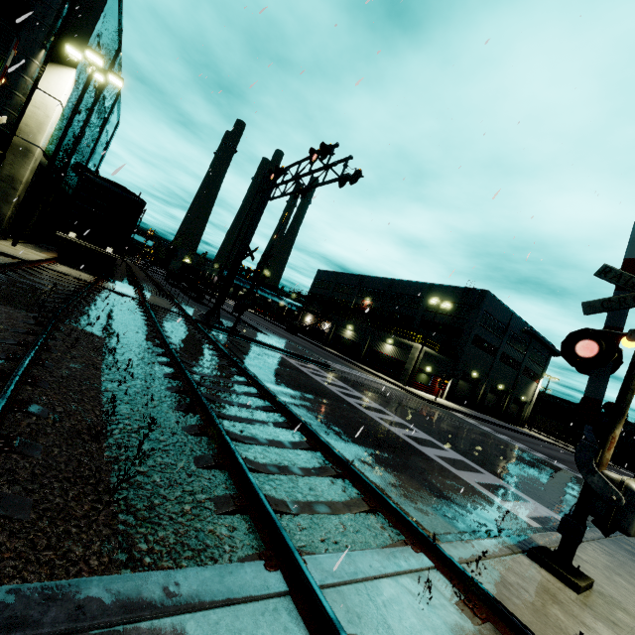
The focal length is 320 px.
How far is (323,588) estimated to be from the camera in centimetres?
271

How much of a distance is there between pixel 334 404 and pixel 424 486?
4.96 metres

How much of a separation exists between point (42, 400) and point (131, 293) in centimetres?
1423

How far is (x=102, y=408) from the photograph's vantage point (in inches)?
178

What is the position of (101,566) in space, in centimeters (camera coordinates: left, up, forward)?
(155, -178, 228)

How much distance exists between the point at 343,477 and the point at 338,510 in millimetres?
1042

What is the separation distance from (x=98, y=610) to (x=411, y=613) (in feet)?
8.27

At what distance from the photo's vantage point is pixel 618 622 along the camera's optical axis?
4.18 meters

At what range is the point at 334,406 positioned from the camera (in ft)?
37.0

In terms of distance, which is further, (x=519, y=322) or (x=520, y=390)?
(x=520, y=390)

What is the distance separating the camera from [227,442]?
4223 millimetres

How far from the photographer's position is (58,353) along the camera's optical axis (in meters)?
5.51

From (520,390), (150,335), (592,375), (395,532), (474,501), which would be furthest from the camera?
(520,390)

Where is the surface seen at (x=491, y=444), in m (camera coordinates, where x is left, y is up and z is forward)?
(-10.15, -7.44, 18.52)

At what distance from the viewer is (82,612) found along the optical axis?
5.91 ft

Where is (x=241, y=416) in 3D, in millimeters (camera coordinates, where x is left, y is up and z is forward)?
(1463, -1903, 6121)

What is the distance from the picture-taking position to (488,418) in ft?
134

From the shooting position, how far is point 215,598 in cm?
220

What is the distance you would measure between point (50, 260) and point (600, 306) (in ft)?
65.5

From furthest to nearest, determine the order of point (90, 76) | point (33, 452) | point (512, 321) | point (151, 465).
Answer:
point (512, 321) > point (90, 76) > point (151, 465) > point (33, 452)

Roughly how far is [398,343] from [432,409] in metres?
14.0

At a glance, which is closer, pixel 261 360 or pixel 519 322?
pixel 261 360
